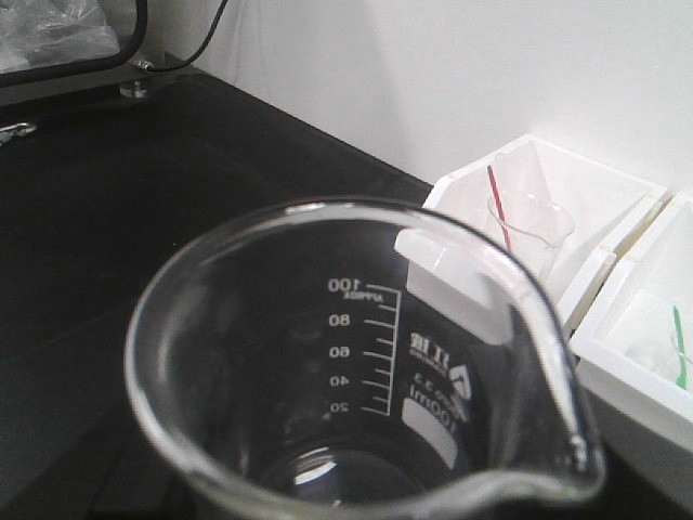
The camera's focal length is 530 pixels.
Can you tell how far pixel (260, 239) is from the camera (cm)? 11.0 cm.
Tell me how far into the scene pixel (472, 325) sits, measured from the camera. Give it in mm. 110 mm.
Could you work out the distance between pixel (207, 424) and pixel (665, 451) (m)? 0.076 m.
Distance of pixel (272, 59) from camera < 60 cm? Nope.
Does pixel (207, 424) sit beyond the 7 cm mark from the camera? Yep.
